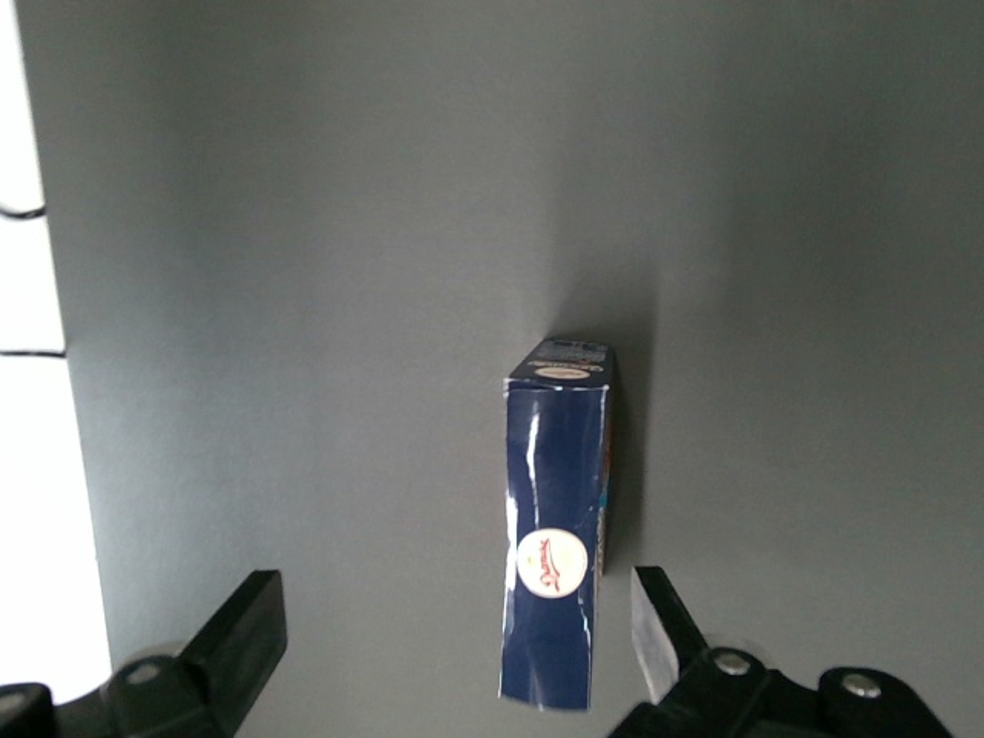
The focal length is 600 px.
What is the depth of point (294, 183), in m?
0.356
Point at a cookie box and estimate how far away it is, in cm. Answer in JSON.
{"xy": [557, 538], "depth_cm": 23.2}
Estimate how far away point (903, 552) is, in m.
0.332
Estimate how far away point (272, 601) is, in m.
0.142
